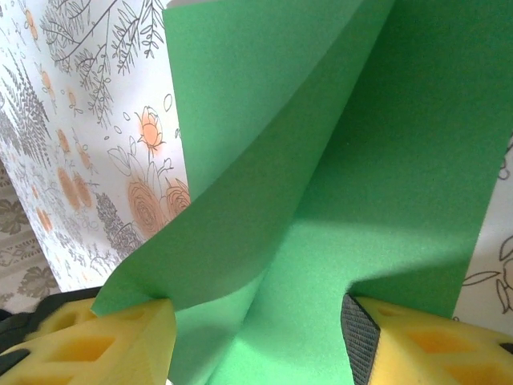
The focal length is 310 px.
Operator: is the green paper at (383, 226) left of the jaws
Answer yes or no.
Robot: no
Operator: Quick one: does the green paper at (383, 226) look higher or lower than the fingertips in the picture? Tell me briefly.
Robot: The green paper at (383, 226) is higher in the picture.
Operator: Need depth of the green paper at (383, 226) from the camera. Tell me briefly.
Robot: It's roughly 0.076 meters from the lens.
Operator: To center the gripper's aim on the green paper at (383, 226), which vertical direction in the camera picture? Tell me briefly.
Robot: In the picture, up.
